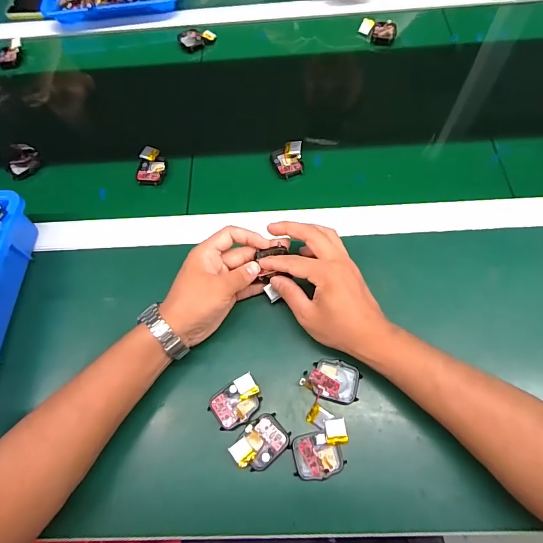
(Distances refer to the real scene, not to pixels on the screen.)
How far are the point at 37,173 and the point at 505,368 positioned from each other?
62.0cm

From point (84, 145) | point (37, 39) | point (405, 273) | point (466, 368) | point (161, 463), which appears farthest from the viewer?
point (84, 145)

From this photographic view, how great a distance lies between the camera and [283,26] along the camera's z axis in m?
0.724

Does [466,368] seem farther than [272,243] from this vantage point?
No

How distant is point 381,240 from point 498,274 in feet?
0.428

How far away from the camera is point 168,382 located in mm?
369

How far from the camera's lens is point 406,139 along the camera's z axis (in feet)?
3.849

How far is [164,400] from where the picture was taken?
367mm

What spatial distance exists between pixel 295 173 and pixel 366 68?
0.825 metres

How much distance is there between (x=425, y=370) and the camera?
1.032 ft

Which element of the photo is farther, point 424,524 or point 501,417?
point 424,524

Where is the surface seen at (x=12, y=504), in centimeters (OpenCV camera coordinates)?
(-19.6, 17.6, 27.7)

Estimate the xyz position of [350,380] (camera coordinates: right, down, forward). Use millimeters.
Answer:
(79, 110, 366)

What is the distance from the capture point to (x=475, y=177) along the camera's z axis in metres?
0.473

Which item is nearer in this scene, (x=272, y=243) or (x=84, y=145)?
(x=272, y=243)

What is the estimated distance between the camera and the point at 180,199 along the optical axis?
0.482 metres

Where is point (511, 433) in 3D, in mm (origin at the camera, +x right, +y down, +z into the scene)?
(186, 126, 283)

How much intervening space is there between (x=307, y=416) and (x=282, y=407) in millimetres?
26

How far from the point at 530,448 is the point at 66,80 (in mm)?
1306

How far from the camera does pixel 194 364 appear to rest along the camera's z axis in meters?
0.379

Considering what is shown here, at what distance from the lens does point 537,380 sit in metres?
0.356

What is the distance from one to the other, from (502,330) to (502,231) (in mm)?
125

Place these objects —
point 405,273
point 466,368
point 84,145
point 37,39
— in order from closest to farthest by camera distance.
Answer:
point 466,368, point 405,273, point 37,39, point 84,145
